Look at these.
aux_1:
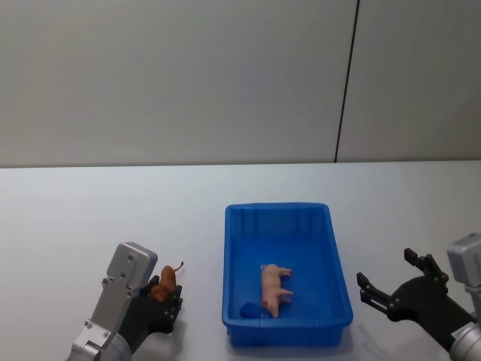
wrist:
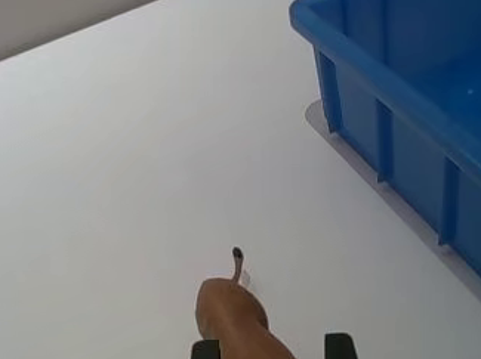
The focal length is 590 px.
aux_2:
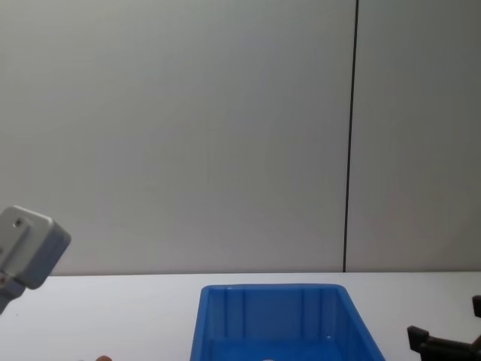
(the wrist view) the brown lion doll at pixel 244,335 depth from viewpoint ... 178 mm
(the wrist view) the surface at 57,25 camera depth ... 453 mm
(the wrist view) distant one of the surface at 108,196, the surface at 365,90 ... the surface at 108,196
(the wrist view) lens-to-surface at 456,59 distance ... 327 mm
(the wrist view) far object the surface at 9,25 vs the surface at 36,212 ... the surface at 9,25
